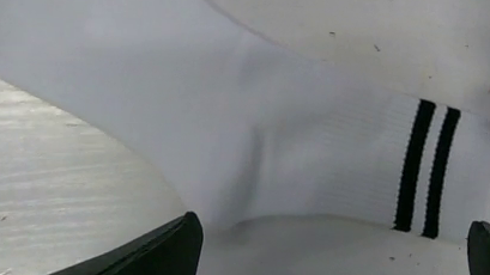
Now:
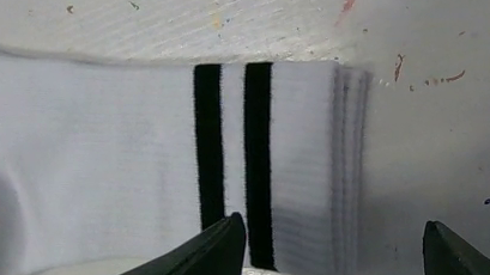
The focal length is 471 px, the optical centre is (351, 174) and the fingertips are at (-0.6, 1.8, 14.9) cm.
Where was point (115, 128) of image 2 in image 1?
[357, 123]
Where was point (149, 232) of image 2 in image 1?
[361, 200]
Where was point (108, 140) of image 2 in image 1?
[350, 129]
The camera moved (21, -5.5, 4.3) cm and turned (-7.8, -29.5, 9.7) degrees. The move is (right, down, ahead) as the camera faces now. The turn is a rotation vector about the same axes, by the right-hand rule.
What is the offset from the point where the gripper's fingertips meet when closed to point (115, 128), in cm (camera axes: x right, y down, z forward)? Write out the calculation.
In image 1: (357, 123)
Lens distortion: small
Without the rotation = (357, 123) rotated by (7.8, 29.5, -9.7) degrees = (611, 19)
Parallax in x = 611 - 115 = 496 px
Pixels from centre = 611 - 351 = 260 px
Depth = (focal length * move right - pixels from centre * move ahead) / parallax = (471 * 21 - 260 * 4.3) / 496 = (9891 - 1118) / 496 = 8773 / 496 = 17.7 cm
Right of the camera = (x - centre x) * depth / focal length = (115 - 351) * 17.7 / 471 = -8.9 cm
Down from the camera = (y - centre y) * depth / focal length = (128 - 174) * 17.7 / 471 = -1.7 cm
Offset = (right, down, depth) - fingertips = (-8.9, -1.7, 17.7) - (-0.6, 1.8, 14.9) = (-8.3, -3.5, 2.8) cm
If I closed now, would that point be between the fingertips? no
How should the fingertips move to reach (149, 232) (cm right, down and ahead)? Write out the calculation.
In image 1: (361, 200)
Lens distortion: small
Without the rotation = (361, 200) rotated by (7.8, 29.5, -9.7) degrees = (630, 108)
Parallax in x = 630 - 149 = 481 px
Pixels from centre = 630 - 351 = 279 px
Depth = (focal length * move right - pixels from centre * move ahead) / parallax = (471 * 21 - 279 * 4.3) / 481 = (9891 - 1199.7) / 481 = 8691.3 / 481 = 18.1 cm
Right of the camera = (x - centre x) * depth / focal length = (149 - 351) * 18.1 / 471 = -7.8 cm
Down from the camera = (y - centre y) * depth / focal length = (232 - 174) * 18.1 / 471 = 2.2 cm
Offset = (right, down, depth) - fingertips = (-7.8, 2.2, 18.1) - (-0.6, 1.8, 14.9) = (-7.2, 0.4, 3.2) cm
If I closed now, would that point be between the fingertips? no
